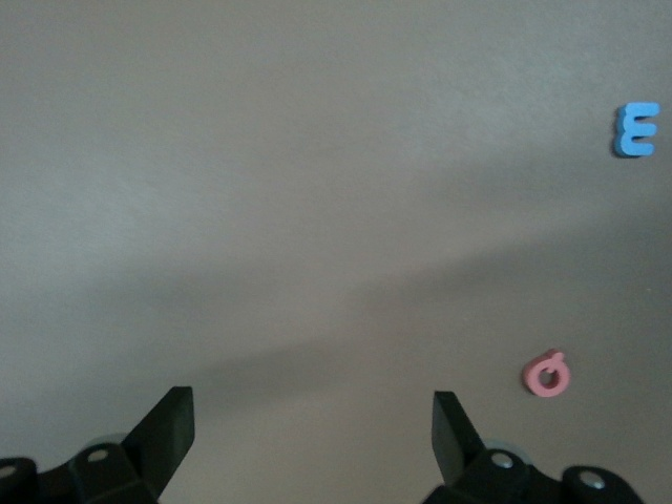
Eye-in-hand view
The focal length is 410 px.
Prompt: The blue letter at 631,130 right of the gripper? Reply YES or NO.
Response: YES.

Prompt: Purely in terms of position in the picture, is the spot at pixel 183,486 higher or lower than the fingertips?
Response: Lower.

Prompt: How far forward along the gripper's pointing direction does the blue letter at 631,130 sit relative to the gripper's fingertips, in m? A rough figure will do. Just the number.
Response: 0.14

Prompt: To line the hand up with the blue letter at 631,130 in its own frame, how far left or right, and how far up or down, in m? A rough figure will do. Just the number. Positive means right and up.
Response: 0.22, 0.14

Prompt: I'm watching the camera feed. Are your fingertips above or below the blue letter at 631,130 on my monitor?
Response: Below.

